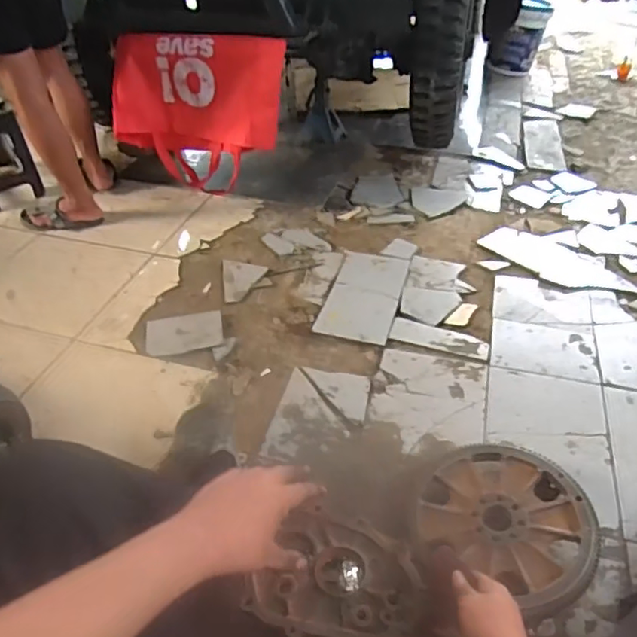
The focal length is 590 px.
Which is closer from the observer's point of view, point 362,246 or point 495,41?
point 362,246

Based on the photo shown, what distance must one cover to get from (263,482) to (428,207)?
1.443 meters

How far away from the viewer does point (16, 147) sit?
1783mm

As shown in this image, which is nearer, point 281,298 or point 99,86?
point 281,298

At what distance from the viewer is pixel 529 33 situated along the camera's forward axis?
8.302 ft

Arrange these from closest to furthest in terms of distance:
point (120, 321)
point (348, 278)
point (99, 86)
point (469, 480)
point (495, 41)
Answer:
point (469, 480), point (120, 321), point (348, 278), point (99, 86), point (495, 41)

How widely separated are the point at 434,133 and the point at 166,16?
826 millimetres

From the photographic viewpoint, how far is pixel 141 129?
163.1 centimetres

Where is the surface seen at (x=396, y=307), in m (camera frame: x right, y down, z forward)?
(0.198, -0.028, 1.503)

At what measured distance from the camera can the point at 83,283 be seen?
1.542 metres

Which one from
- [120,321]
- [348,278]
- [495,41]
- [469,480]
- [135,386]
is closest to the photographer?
[469,480]

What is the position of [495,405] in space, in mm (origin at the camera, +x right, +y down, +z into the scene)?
(378, 185, 1261)

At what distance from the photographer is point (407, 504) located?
3.440 feet

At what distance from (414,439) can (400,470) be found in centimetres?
8.7

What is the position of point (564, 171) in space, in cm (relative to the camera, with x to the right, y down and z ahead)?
(83.1, -49.8, 200.1)

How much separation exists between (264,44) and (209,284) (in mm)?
622

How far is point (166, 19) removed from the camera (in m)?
1.520

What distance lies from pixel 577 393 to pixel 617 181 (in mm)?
1058

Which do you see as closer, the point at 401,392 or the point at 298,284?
the point at 401,392

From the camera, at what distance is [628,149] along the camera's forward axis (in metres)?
2.167

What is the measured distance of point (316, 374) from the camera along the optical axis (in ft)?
4.283

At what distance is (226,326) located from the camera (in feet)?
4.713

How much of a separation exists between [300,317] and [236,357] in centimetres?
19.8
